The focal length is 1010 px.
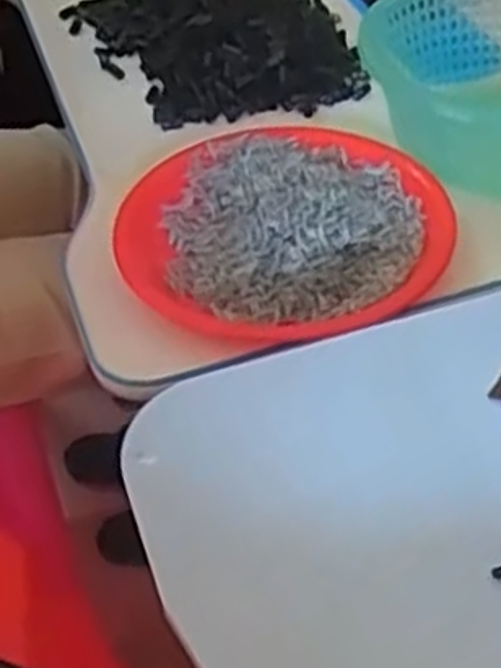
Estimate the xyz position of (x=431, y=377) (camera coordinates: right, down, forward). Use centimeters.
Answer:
(9.6, 2.3, 52.7)

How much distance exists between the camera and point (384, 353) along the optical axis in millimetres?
540

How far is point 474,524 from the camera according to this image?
0.464 m

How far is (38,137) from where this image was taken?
1.134 metres

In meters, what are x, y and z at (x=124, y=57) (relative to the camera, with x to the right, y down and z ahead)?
(-0.115, -0.256, 0.952)

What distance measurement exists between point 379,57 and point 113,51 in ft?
0.988

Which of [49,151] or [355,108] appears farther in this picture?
[49,151]

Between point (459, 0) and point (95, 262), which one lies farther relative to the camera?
point (459, 0)

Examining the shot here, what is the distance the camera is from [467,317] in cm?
55.5

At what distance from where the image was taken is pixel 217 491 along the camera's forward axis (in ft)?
1.617

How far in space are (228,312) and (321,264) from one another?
0.231 ft

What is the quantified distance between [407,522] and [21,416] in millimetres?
596

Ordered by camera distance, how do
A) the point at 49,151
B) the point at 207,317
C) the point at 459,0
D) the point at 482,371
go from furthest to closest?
the point at 49,151 → the point at 459,0 → the point at 207,317 → the point at 482,371

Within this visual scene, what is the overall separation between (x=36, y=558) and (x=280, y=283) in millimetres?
343

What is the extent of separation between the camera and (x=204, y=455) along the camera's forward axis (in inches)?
19.96

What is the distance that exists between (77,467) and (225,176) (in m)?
0.822

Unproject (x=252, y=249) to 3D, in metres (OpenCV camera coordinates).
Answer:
(0.003, -0.058, 0.699)

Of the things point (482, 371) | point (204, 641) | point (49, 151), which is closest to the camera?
point (204, 641)

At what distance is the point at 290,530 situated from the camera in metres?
0.477

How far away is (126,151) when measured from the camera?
862 millimetres

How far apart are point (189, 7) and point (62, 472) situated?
768mm

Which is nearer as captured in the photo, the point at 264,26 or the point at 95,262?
the point at 95,262

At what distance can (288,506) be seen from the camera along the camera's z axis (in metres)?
0.485
